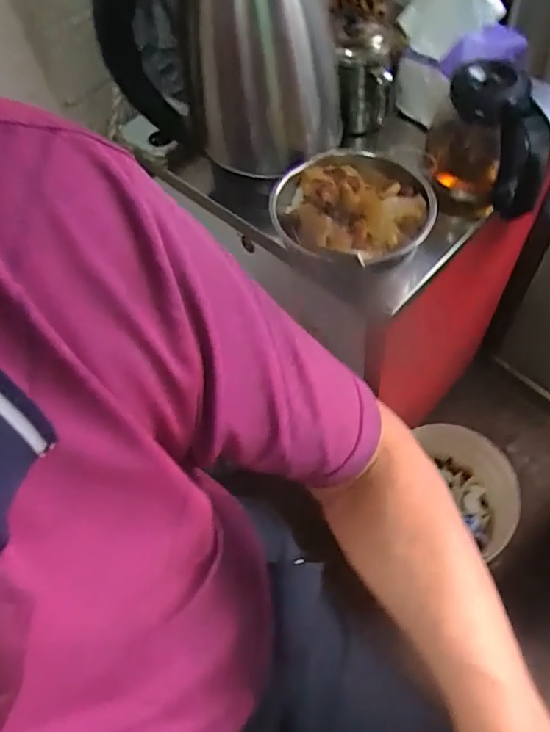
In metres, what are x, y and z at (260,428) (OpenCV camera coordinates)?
(-0.005, 0.035, 0.272)

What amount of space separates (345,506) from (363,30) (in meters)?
0.554

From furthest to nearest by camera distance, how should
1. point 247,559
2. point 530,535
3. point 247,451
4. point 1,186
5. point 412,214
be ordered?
point 530,535 → point 412,214 → point 247,559 → point 247,451 → point 1,186

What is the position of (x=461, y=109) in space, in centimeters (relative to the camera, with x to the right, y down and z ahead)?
(19.8, -26.1, 53.8)

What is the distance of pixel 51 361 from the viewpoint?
0.623ft

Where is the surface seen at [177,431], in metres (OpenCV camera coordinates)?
(-0.042, 0.032, 0.241)

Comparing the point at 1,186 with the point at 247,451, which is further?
the point at 247,451

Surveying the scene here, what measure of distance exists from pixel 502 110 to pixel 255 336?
1.320 feet

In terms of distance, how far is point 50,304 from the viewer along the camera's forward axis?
193 mm

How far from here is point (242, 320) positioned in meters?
0.253

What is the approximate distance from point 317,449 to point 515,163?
41.1cm

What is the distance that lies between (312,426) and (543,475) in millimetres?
1055

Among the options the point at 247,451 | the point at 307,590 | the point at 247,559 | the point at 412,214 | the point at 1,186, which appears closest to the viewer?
the point at 1,186

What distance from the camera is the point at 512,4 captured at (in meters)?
0.663

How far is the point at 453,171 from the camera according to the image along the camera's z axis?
59.1 cm

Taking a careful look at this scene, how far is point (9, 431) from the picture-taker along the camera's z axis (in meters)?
0.179

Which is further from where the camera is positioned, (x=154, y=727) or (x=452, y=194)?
(x=452, y=194)

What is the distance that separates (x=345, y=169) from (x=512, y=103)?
168 millimetres

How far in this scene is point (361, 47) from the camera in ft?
2.073

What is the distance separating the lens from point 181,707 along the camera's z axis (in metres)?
0.306

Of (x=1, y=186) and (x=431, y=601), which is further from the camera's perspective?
(x=431, y=601)

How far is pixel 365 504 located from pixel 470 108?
42.4cm

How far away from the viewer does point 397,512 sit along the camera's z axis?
312 mm
